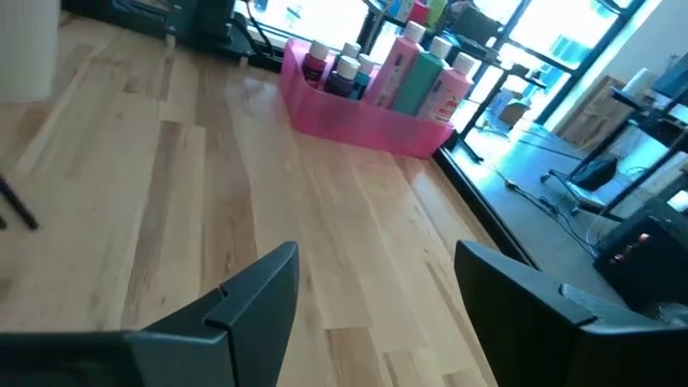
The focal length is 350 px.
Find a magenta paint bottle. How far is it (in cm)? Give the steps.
Position in the image: (453, 84)
Opposite edges: (431, 120), (468, 57)
Size in pixels = sqrt((468 - 431)^2 + (120 - 57)^2) = 73 px
Physical size ≈ 9.9 cm
Distance from the camera = focal length * physical size / size in pixels = 350 * 9.9 / 73 = 47.5 cm
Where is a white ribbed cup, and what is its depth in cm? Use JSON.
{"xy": [37, 68], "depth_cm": 30.3}
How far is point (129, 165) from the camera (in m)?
0.30
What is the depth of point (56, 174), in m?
0.27
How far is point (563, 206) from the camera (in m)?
2.96
